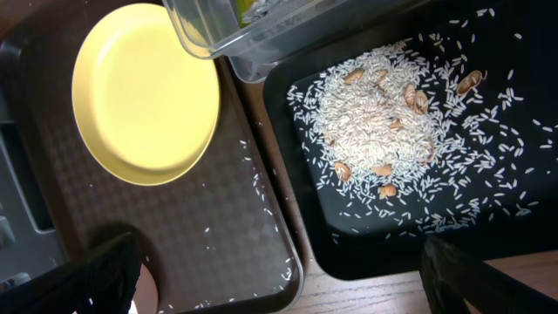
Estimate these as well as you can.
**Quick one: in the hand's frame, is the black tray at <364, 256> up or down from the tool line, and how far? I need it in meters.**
down by 0.119

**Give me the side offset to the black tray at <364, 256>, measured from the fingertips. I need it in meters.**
right by 0.080

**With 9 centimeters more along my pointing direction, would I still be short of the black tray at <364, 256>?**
Yes.

